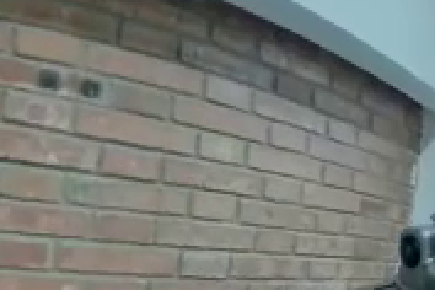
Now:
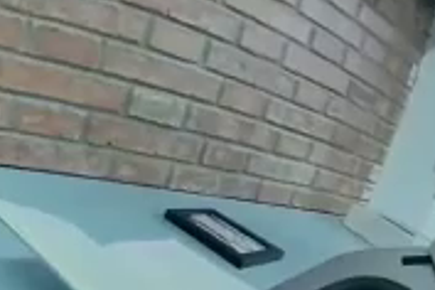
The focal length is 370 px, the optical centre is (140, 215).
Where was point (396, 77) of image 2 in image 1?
[400, 182]
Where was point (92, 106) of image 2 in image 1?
[150, 274]
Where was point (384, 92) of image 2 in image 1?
[392, 198]
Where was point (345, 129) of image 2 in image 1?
[364, 241]
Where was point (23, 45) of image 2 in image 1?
[90, 233]
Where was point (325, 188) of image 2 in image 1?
out of view
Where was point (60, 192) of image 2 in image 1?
out of view
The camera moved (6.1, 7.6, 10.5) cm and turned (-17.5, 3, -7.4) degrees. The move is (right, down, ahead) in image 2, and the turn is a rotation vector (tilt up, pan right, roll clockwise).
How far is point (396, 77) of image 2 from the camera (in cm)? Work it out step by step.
In image 1: (400, 182)
Lens distortion: too large to triangulate
Estimated depth ≈ 86.2 cm
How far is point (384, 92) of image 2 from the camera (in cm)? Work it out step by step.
In image 1: (392, 198)
Lens distortion: too large to triangulate
Estimated depth ≈ 86.3 cm
